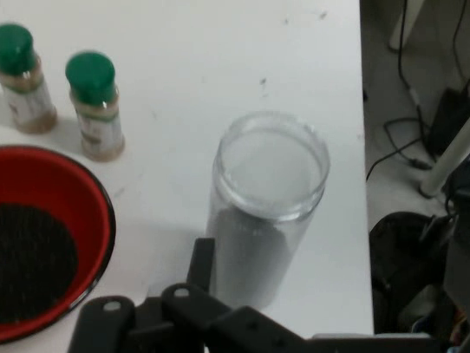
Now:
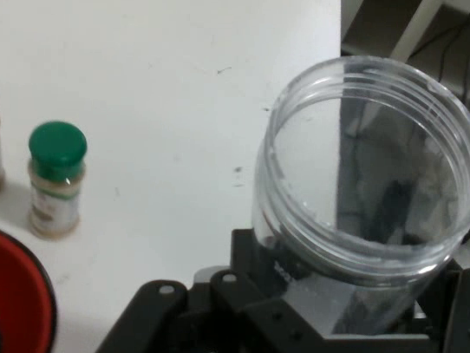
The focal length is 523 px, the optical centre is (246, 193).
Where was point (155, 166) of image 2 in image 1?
[186, 87]
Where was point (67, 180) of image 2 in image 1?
[104, 104]
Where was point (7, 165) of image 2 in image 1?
[56, 102]
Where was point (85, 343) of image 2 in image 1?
[144, 242]
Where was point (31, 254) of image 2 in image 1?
[85, 169]
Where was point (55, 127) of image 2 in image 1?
[85, 56]
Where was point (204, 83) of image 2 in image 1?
[223, 3]
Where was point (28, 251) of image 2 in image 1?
[81, 167]
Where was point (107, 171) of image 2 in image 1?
[143, 97]
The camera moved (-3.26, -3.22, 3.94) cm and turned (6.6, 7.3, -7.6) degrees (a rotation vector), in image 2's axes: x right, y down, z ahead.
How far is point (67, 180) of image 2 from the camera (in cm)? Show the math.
Match in image 1: (104, 104)
Lens distortion: small
Without the rotation = (104, 104) rotated by (-6.6, -7.3, 7.6) degrees = (42, 140)
Disparity in y = 140 - 180 = -40 px
Pixels from centre = 140 - 193 = -53 px
Depth = (focal length * move down - pixels from centre * move ahead) / disparity = (523 * (-3.22) - (-53) * 3.94) / (-40) = (-1684.06 - (-208.82)) / (-40) = -1475.24 / (-40) = 36.9 cm
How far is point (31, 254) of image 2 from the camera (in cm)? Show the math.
Match in image 1: (85, 169)
Lens distortion: small
Without the rotation = (85, 169) rotated by (-6.6, -7.3, 7.6) degrees = (10, 203)
Disparity in y = 203 - 254 = -51 px
Pixels from centre = 203 - 193 = 10 px
Depth = (focal length * move down - pixels from centre * move ahead) / disparity = (523 * (-3.22) - 10 * 3.94) / (-51) = (-1684.06 - 39.4) / (-51) = -1723.46 / (-51) = 33.8 cm
